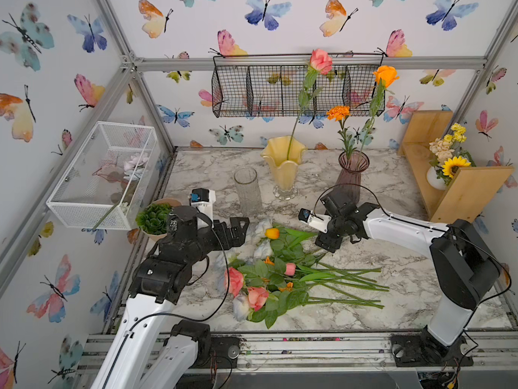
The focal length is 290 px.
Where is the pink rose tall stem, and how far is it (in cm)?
(321, 62), 81.2 cm
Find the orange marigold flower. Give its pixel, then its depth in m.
(338, 113), 0.843 m
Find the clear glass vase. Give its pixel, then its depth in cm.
(246, 177), 95.1 cm
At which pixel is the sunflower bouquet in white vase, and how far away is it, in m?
(446, 161), 0.837 m
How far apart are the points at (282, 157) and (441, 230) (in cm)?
59.1
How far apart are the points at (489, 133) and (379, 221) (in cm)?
67.6
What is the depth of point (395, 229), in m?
0.593
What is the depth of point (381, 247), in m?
0.952
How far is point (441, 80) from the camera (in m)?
1.036
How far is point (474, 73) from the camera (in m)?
1.003
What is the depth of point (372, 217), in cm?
64.3
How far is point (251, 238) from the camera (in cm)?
92.0
